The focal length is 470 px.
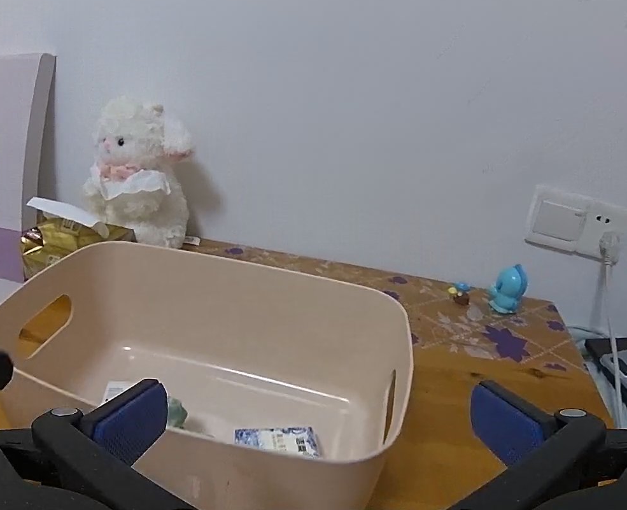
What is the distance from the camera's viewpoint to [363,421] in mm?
401

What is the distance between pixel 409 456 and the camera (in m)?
0.38

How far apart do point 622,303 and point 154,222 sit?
0.75 meters

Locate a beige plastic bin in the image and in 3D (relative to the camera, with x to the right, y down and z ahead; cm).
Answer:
[265,305], at (-4.3, 4.5, 42.0)

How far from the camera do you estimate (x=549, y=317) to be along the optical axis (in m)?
0.64

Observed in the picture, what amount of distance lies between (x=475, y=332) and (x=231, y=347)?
0.32m

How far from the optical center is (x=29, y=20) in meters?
0.64

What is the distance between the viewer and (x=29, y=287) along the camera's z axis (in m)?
0.33

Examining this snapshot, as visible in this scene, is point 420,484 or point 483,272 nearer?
point 420,484

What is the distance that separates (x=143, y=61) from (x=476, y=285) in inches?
24.34

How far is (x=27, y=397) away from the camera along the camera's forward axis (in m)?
0.25

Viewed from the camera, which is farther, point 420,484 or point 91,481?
point 420,484

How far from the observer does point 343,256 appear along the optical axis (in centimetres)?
72.7

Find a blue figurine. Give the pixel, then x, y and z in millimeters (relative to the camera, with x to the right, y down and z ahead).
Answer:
[507, 289], at (268, 46, 620)

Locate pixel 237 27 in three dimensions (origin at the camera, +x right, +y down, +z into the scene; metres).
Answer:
(-0.108, -0.323, 0.614)

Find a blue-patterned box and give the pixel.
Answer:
(277, 440)

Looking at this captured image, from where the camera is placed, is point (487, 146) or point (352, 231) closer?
point (487, 146)

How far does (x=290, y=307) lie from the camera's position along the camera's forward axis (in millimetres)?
416

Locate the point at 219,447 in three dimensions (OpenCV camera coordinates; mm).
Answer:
(-47, 96, 222)

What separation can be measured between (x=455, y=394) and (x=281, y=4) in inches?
21.34
